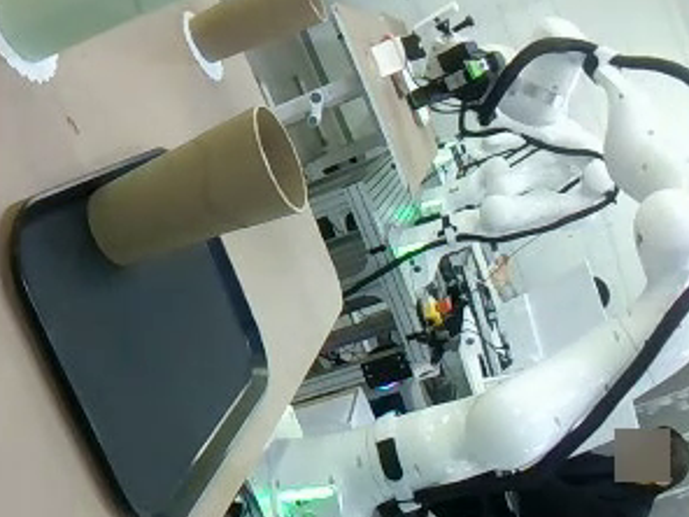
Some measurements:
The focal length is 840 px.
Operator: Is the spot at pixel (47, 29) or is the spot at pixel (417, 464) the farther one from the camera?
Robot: The spot at pixel (417, 464)
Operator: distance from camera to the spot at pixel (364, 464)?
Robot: 110.9 centimeters
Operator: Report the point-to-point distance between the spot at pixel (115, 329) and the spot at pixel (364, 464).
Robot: 56.9 centimeters
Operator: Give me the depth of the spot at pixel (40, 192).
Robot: 56.3 centimeters
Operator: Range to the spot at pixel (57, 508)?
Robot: 49.2 centimeters
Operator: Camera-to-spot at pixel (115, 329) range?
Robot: 62.7 centimeters
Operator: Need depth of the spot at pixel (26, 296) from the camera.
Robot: 51.9 centimeters
